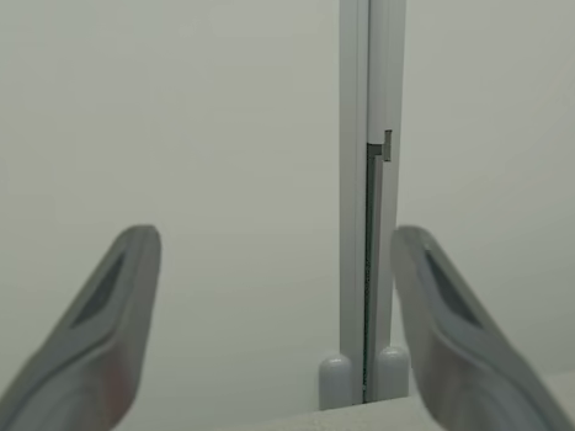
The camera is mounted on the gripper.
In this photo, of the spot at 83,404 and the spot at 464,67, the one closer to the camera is the spot at 83,404.
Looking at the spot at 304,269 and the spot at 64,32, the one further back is the spot at 304,269.
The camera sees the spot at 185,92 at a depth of 22.8 inches.
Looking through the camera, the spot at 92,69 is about 21.9 inches away.
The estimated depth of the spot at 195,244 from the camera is 24.6 inches.
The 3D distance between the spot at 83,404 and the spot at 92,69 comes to 20.9 inches.
